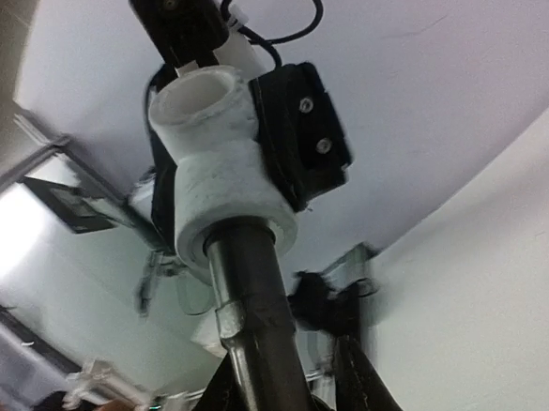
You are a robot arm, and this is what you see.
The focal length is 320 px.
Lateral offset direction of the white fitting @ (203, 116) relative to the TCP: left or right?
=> left
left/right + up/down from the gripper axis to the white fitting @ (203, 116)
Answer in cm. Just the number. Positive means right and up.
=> (-2.9, 6.7)
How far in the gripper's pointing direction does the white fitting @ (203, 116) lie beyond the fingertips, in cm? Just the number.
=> 3.1
